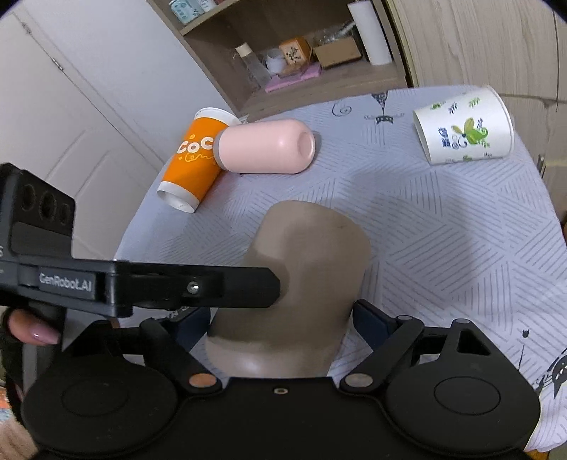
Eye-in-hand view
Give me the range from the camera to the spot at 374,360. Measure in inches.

2.6 in

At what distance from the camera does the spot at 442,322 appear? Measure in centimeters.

14.9 cm

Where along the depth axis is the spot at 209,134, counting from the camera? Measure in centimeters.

32.9 cm

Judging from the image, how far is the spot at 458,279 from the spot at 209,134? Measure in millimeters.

332 mm

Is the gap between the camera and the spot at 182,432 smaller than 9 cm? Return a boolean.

true

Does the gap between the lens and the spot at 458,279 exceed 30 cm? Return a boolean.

false

